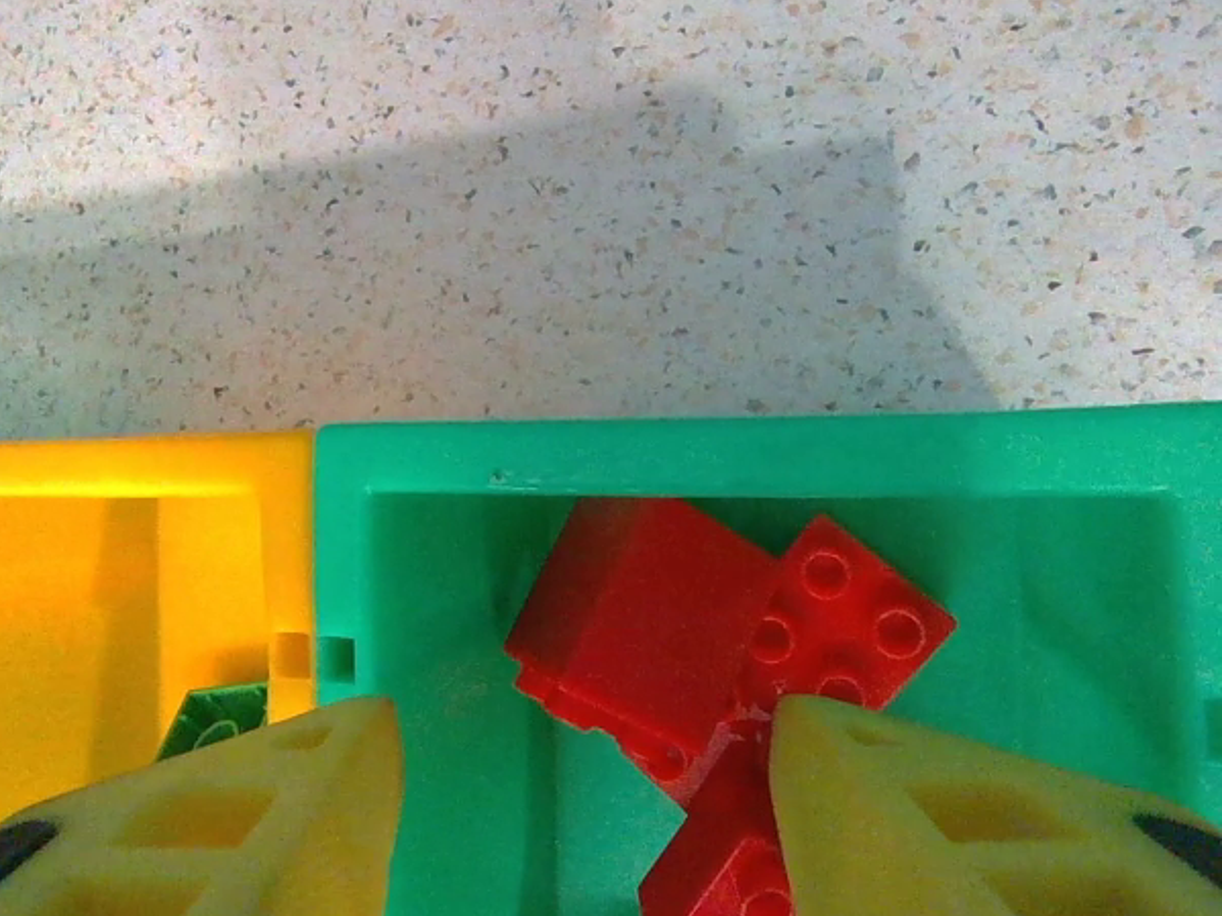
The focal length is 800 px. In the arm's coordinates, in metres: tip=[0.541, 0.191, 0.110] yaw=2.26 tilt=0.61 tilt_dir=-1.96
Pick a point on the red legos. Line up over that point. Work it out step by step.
Red legos: at (733, 639)
Where the gripper would land: (669, 660)
Error right in the picture ~ 0.010 m
Error up in the picture ~ 0.002 m
Picture right, in the arm's axes = (cos(yaw), sin(yaw)) = (cos(2.26), sin(2.26)) = (-0.636, 0.772)
Picture up, in the arm's axes = (-sin(yaw), cos(yaw)) = (-0.772, -0.636)
Move = error right * picture right + error up * picture up = 0.010 * (-0.636, 0.772) + 0.002 * (-0.772, -0.636) = (-0.008, 0.006) m
New position = tip + move = (0.541, 0.191) + (-0.008, 0.006) = (0.533, 0.197) m
Length of the move = sqrt((-0.008)**2 + 0.006**2) = 0.010 m
Already lined up (within 0.02 m)? 0.010 < 0.02, so yes
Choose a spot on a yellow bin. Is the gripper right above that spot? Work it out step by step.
Yellow bin: at (103, 470)
Where the gripper would land: (669, 660)
Error right in the picture ~ -0.091 m
Error up in the picture ~ 0.033 m
Picture right, in the arm's axes = (cos(yaw), sin(yaw)) = (cos(2.26), sin(2.26)) = (-0.636, 0.772)
Picture up, in the arm's axes = (-sin(yaw), cos(yaw)) = (-0.772, -0.636)
Move = error right * picture right + error up * picture up = -0.091 * (-0.636, 0.772) + 0.033 * (-0.772, -0.636) = (0.032, -0.091) m
New position = tip + move = (0.541, 0.191) + (0.032, -0.091) = (0.573, 0.100) m
Length of the move = sqrt(0.032**2 + (-0.091)**2) = 0.096 m
Lined up (within 0.02 m)? 0.096 >= 0.02, so no
